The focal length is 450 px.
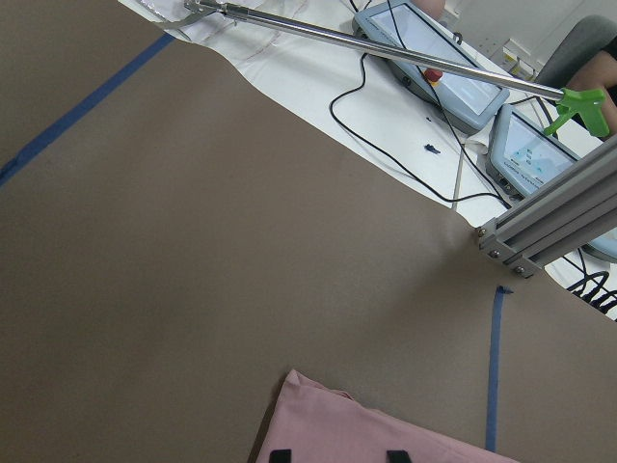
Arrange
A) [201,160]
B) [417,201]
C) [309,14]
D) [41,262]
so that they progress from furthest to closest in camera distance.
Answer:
[309,14], [417,201], [201,160], [41,262]

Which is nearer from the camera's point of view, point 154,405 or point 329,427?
point 154,405

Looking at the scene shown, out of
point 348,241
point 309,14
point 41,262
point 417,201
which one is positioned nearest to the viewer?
point 41,262

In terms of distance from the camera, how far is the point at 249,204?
0.364 metres

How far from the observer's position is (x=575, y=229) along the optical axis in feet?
1.335

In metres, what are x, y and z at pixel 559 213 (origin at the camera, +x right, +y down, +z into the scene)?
(0.225, -0.018, 0.403)

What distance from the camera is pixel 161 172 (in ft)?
1.126

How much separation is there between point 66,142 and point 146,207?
0.074m

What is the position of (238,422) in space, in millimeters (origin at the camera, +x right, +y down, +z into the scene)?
(-43, 115, 274)

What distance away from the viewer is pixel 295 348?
0.316m

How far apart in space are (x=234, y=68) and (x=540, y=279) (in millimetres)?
390

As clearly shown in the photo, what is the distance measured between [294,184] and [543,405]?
29.2cm

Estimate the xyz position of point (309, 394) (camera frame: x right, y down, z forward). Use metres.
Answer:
(0.001, 0.108, 0.303)

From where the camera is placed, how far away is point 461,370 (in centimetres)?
37.2

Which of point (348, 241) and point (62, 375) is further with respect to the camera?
point (348, 241)

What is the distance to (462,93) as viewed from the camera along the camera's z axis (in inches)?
31.29

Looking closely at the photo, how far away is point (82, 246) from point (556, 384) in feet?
1.365

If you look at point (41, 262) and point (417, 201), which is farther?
point (417, 201)

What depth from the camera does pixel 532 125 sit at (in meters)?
0.864

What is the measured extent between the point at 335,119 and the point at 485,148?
0.304 meters

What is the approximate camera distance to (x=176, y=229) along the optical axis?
0.324 meters

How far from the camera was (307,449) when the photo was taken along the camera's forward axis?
28.3 centimetres

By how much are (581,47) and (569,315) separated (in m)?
1.146
